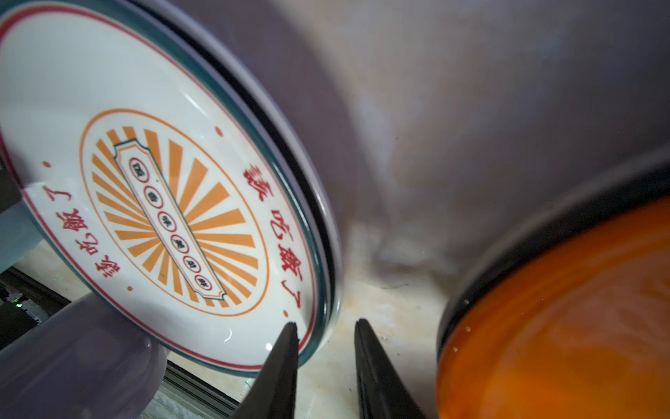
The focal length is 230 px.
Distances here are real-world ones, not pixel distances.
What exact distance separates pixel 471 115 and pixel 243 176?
0.08 m

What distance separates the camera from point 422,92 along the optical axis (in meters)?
0.07

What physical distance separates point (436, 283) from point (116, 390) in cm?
21.5

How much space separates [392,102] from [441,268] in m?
0.06

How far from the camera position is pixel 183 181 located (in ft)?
0.34

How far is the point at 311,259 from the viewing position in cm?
8.6

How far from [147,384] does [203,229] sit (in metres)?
0.14

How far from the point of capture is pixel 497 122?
65mm

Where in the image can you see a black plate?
(543, 224)

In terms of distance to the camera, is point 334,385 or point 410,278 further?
point 334,385

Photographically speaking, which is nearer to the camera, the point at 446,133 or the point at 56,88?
the point at 446,133

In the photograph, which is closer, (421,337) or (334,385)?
(421,337)

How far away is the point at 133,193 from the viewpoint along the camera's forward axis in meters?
0.12

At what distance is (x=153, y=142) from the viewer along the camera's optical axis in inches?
3.80

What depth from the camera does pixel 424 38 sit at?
6.1 cm

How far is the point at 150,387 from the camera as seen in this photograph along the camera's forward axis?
169 millimetres

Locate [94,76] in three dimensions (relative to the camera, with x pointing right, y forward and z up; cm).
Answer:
(-8.5, 8.6, 4.2)

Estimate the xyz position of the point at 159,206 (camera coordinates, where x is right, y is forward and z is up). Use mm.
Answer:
(-82, 116, -3)
